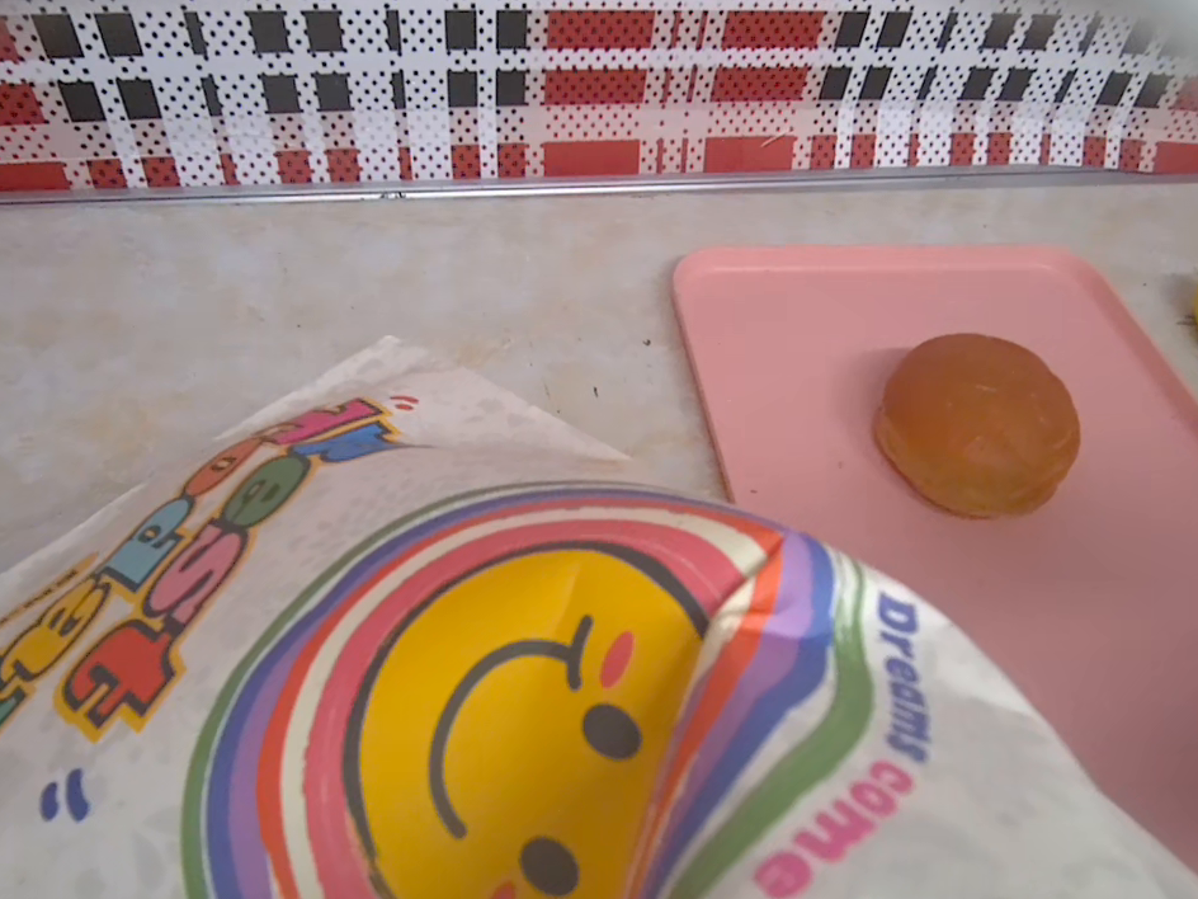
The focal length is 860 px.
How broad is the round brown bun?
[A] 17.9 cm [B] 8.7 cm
[B] 8.7 cm
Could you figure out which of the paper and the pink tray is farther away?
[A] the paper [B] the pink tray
[B] the pink tray
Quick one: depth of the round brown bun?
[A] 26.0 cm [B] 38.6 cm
[B] 38.6 cm
